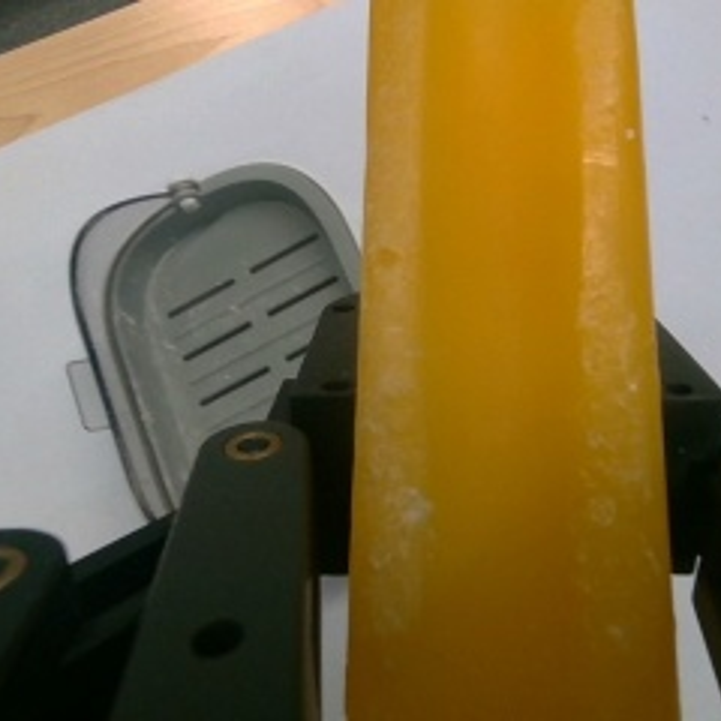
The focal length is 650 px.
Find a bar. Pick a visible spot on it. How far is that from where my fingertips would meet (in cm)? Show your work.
Where the fingertips would meet: pixel (497, 372), depth ≈ 11.2 cm
Bar: pixel (509, 362), depth ≈ 7.4 cm
Ahead = object depth - fingertip depth = 7.4 - 11.2 = -3.8 cm
Right of the fingertips ≈ -0.2 cm
Down from the fingertips ≈ -0.2 cm
Distance = √(ahead² + right² + down²) = √((-3.8)² + (-0.2)² + (-0.2)²) = 3.8 cm
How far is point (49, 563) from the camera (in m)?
0.060
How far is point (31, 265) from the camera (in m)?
0.244
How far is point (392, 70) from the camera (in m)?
0.082
